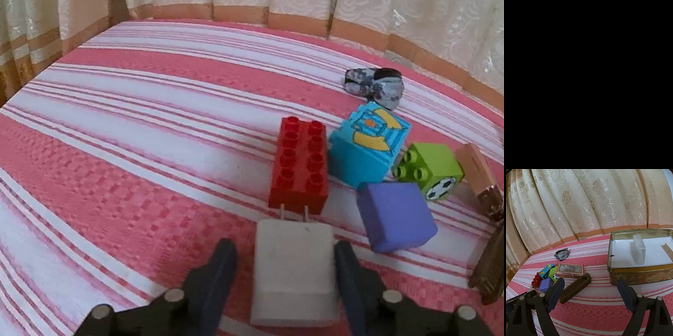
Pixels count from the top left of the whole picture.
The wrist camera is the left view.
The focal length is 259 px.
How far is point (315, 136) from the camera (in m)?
0.161
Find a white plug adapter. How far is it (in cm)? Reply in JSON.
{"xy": [294, 269], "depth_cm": 10.5}
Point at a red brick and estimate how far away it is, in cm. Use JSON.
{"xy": [300, 163], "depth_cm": 14.9}
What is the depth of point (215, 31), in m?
0.328
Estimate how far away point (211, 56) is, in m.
0.268
